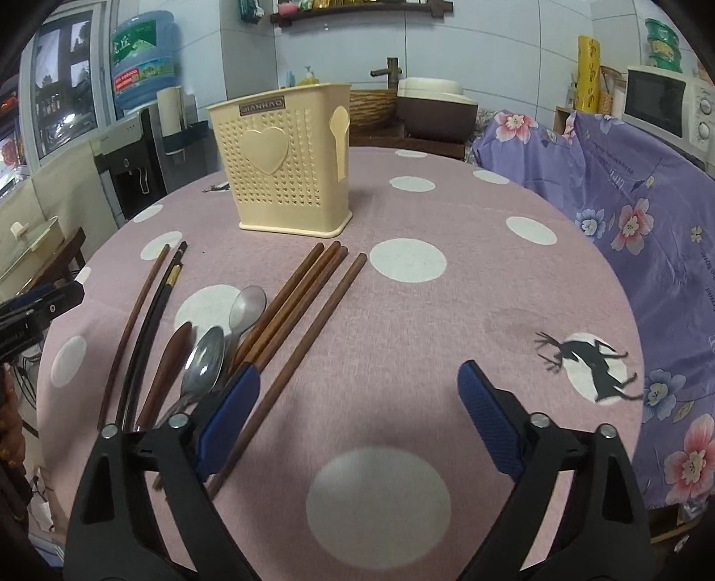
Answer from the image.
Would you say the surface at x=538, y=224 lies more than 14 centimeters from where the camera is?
yes

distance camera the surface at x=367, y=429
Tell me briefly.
The surface at x=367, y=429 appears at a camera distance of 13.6 centimeters.

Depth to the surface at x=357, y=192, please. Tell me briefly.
The surface at x=357, y=192 is at a depth of 37.6 centimeters.

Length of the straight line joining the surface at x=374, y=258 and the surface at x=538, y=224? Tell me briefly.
A string stretched from the surface at x=374, y=258 to the surface at x=538, y=224 would measure 24.2 centimeters.

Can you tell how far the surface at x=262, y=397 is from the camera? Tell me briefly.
The surface at x=262, y=397 is at a depth of 15.2 centimeters.

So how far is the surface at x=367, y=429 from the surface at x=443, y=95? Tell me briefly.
The Euclidean distance from the surface at x=367, y=429 to the surface at x=443, y=95 measures 75.1 centimeters.

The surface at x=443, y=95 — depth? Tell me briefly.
The distance from the camera to the surface at x=443, y=95 is 56.1 centimeters.

